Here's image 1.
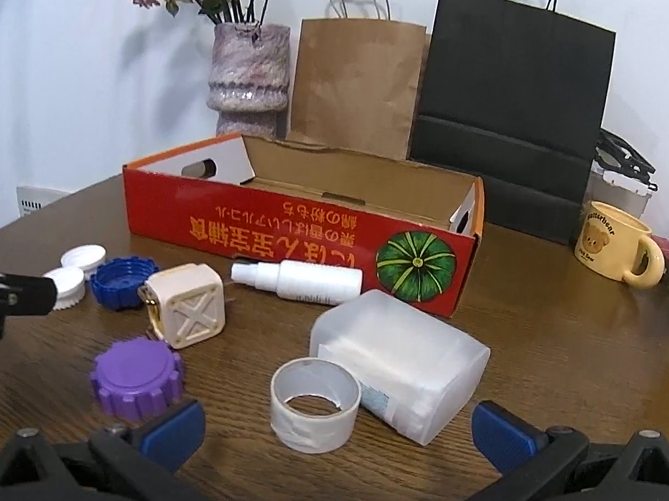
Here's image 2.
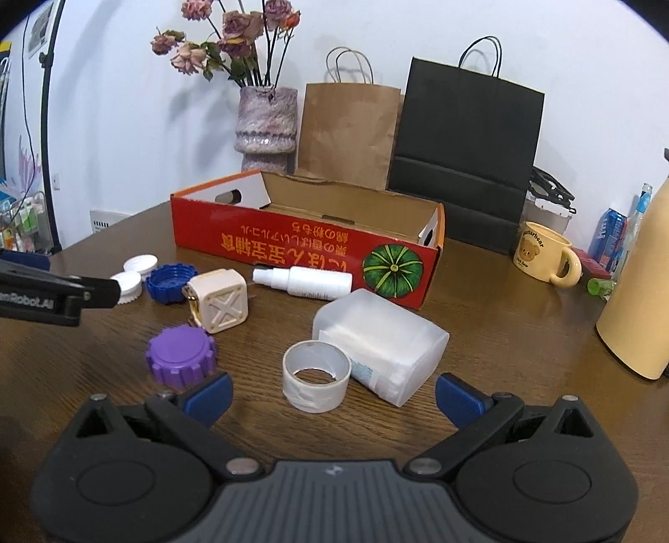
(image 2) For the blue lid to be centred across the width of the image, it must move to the right.
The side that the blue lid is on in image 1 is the left.
